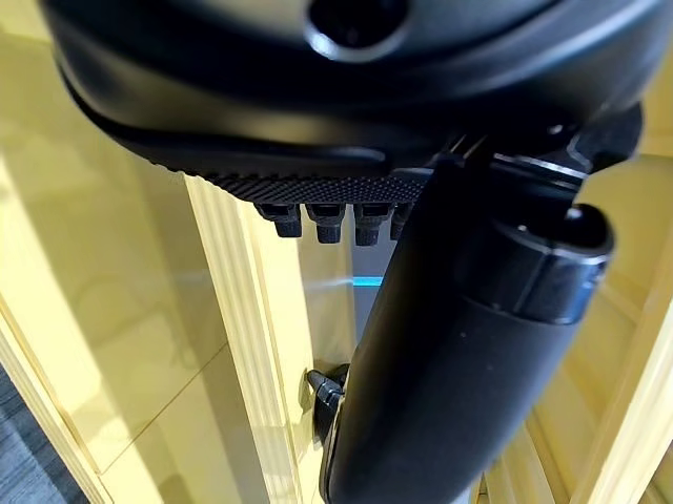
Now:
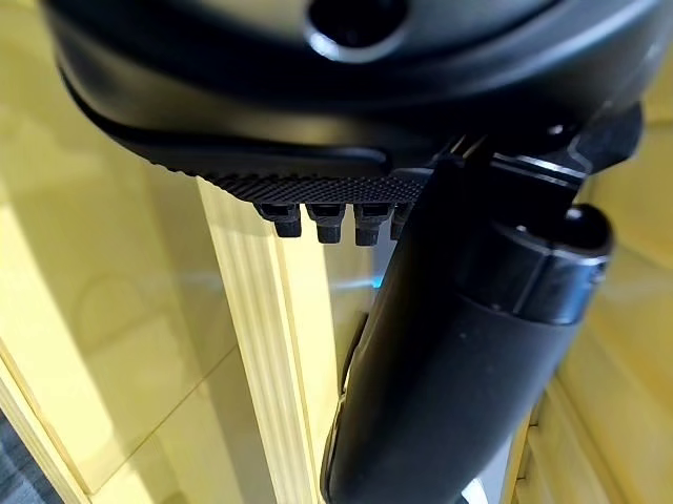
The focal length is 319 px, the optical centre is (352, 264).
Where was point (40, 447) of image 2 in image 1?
[52, 430]
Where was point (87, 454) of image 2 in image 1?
[95, 436]
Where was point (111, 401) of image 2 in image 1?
[116, 389]
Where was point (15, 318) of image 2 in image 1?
[29, 315]
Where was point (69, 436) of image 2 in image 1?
[79, 420]
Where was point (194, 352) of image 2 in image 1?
[189, 345]
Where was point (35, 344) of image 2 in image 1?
[47, 338]
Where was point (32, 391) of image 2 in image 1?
[45, 379]
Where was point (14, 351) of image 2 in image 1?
[29, 344]
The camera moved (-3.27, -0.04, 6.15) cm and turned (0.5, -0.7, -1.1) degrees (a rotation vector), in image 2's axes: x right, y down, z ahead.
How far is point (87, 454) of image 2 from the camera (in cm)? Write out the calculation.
Match in image 1: (95, 436)
Lens distortion: small
Corrected for the turn = (95, 436) rotated by (-0.5, 0.7, 1.1) degrees = (97, 433)
Parallax in y = 433 − 454 = -21 px
Pixels from centre = 433 − 264 = 169 px
Depth = (focal length × move down − pixels from centre × move ahead) ÷ parallax = (319 × (-0.04) − 169 × 6.15) ÷ (-21) = (-12.76 − 1039.35) ÷ (-21) = -1052.11 ÷ (-21) = 50.1 cm
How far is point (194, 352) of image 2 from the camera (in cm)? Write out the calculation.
Match in image 1: (189, 345)
Lens distortion: small
Corrected for the turn = (189, 345) rotated by (-0.5, 0.7, 1.1) degrees = (192, 344)
Parallax in y = 344 − 352 = -8 px, too small to triangulate
Estimated depth ≈ 67.7 cm
